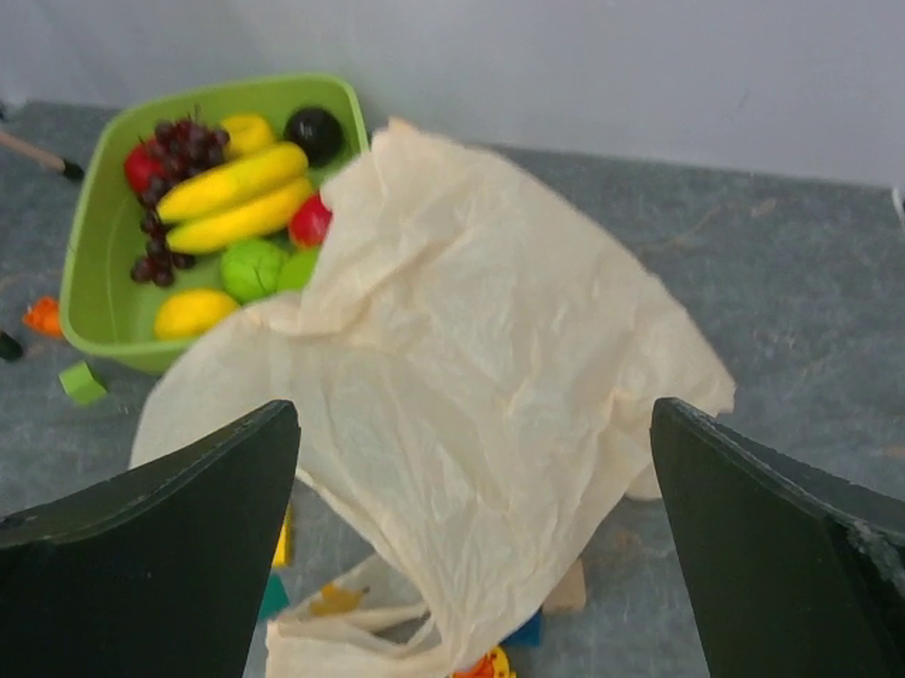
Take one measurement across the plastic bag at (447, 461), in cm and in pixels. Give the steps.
Real size ≈ 25.5 cm
Edges: (285, 294), (560, 577)
Size in pixels = √((560 - 285)² + (577 - 294)²) = 395 px
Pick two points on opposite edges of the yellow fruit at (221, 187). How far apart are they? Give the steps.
Real size ≈ 14.7 cm
Edges: (157, 212), (305, 155)
Size in pixels = √((305 - 157)² + (212 - 155)²) = 159 px
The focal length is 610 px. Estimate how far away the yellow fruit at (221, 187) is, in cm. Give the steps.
Depth = focal length × real size / size in pixels = 610 × 14.7 / 159 = 56.4 cm
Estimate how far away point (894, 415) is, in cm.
50.9
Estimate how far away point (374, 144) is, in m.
0.39
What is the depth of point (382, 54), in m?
0.66
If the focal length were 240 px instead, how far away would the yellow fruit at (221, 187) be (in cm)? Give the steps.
Depth = focal length × real size / size in pixels = 240 × 14.7 / 159 = 22.2 cm
